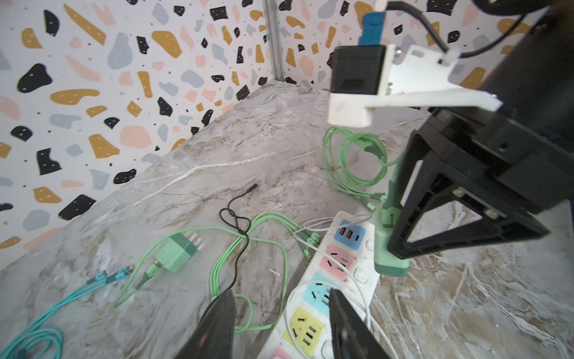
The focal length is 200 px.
Estimate the distance between the fingertips and the white power strip.
Answer:
around 195mm
